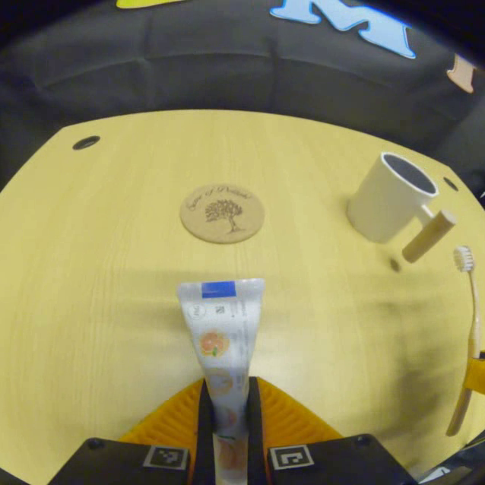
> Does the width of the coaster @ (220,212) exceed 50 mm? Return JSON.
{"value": true}
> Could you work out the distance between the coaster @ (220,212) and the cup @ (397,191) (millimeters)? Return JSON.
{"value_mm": 197}
